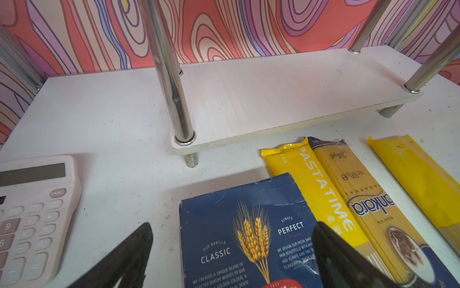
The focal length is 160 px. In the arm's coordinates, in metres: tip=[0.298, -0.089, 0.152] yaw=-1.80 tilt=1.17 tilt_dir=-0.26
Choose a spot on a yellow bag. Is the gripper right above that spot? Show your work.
Yellow bag: pixel (294, 159)
Going straight down, the gripper lands at: (226, 255)
Error right in the picture ≈ 0.110 m
Error up in the picture ≈ 0.126 m
Picture right, in the arm's axes = (cos(yaw), sin(yaw)) = (cos(-1.80), sin(-1.80)) = (-0.227, -0.974)
Picture up, in the arm's axes = (-sin(yaw), cos(yaw)) = (0.974, -0.227)
Move = error right * picture right + error up * picture up = 0.110 * (-0.227, -0.974) + 0.126 * (0.974, -0.227) = (0.098, -0.136) m
Target = tip + move = (0.298, -0.089) + (0.098, -0.136) = (0.396, -0.225) m
Distance to move = sqrt(0.098^2 + (-0.136)^2) = 0.168 m
Lined up (within 0.02 m)? 0.168 >= 0.02, so no
